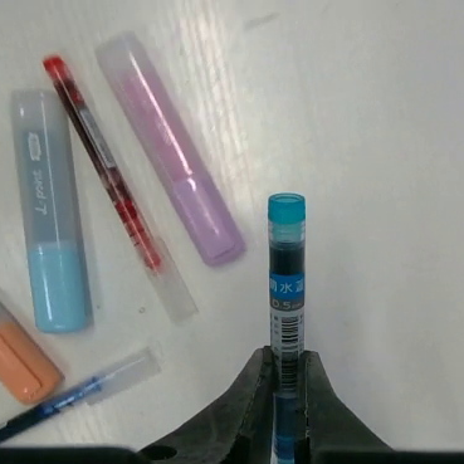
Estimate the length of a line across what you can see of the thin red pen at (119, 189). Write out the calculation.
True size ~ 14.2 cm
Edge pixels: (50, 55), (185, 316)
Size in pixels = sqrt((185 - 50)**2 + (316 - 55)**2) = 294 px
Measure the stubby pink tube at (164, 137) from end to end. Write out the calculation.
True size ~ 12.2 cm
Edge pixels: (112, 39), (229, 261)
Size in pixels = sqrt((229 - 112)**2 + (261 - 39)**2) = 251 px
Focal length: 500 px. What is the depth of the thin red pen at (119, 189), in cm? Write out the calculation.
Distance from the camera = focal length * true size / size in pixels = 500 * 14.2 / 294 = 24.1 cm
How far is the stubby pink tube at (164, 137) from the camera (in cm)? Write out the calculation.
Distance from the camera = focal length * true size / size in pixels = 500 * 12.2 / 251 = 24.3 cm
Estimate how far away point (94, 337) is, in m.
0.261
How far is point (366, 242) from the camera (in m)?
0.267
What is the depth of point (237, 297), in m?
0.265
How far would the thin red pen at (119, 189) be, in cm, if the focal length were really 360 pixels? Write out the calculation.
Distance from the camera = focal length * true size / size in pixels = 360 * 14.2 / 294 = 17.4 cm
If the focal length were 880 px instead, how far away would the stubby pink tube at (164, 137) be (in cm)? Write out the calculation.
Distance from the camera = focal length * true size / size in pixels = 880 * 12.2 / 251 = 42.8 cm
